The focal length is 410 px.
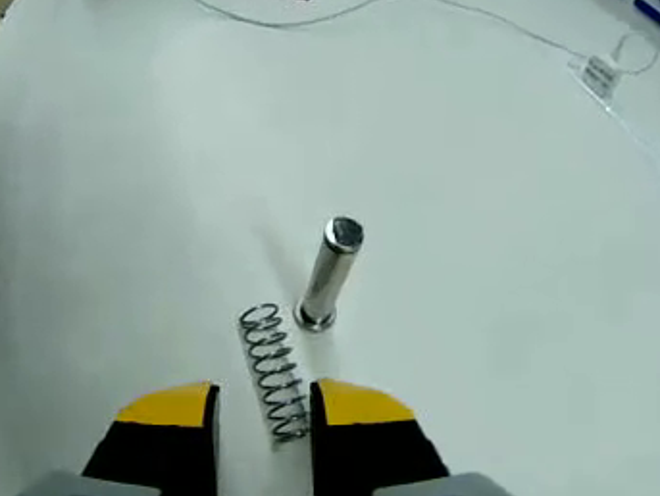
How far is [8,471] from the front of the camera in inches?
3.83

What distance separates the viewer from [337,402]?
95mm

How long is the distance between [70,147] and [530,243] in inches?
10.30

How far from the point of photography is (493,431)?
0.145 m

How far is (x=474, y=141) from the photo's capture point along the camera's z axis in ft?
0.812

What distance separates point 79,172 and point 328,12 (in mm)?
268

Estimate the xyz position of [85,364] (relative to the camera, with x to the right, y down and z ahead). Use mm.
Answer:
(-90, 48, 130)

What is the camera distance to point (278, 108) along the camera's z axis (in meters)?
0.233

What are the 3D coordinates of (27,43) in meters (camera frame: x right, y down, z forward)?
(-0.259, -0.173, 0.246)

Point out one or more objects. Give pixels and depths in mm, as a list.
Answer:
- pin [326,270]: 124 mm

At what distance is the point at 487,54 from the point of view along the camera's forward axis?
33.3 cm

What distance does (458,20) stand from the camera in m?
0.373

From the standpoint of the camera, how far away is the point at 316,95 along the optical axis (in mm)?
248

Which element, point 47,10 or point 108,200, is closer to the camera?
point 108,200

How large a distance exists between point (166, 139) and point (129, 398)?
0.140 m

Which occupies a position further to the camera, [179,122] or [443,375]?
[179,122]

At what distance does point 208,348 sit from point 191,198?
0.076m

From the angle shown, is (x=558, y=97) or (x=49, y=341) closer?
(x=49, y=341)
